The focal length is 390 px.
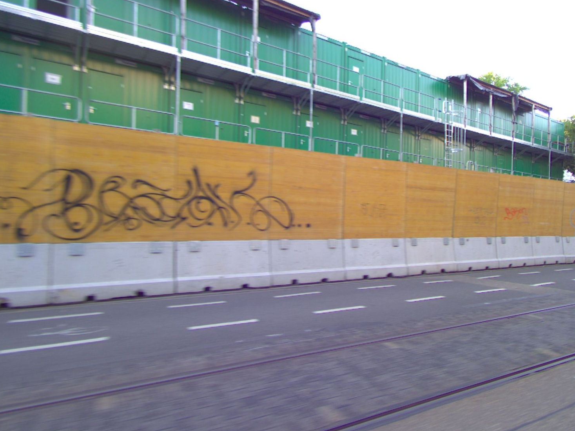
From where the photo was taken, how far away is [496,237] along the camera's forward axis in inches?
484

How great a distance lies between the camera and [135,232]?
7522mm

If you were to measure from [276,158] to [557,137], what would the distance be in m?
28.9

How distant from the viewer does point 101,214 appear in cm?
726

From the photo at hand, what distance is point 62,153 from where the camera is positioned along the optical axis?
22.8 ft

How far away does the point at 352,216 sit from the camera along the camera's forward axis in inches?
383

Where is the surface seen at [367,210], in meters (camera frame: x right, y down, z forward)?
(2.08, -0.11, 9.91)

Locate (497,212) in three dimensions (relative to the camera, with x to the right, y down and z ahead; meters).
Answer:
(6.99, -0.08, 12.32)

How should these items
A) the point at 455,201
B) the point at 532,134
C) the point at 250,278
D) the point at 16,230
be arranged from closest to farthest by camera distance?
the point at 16,230, the point at 250,278, the point at 455,201, the point at 532,134

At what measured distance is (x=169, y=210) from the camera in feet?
25.6

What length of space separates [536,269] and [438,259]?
10.9ft

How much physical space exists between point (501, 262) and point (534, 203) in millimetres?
2774

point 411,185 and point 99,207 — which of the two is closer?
point 99,207

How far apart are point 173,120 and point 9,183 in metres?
6.05

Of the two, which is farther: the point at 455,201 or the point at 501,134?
the point at 501,134

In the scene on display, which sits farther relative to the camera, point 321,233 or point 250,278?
point 321,233

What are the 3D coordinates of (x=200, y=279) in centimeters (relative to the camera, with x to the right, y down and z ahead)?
(-172, 123, 790)

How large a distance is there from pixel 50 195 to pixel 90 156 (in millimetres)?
888

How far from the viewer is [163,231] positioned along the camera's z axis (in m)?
7.76

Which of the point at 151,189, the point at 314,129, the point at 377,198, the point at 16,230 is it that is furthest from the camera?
the point at 314,129

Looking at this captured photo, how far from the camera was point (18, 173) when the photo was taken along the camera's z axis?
668cm

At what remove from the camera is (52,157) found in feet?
22.5

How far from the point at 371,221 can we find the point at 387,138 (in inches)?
371
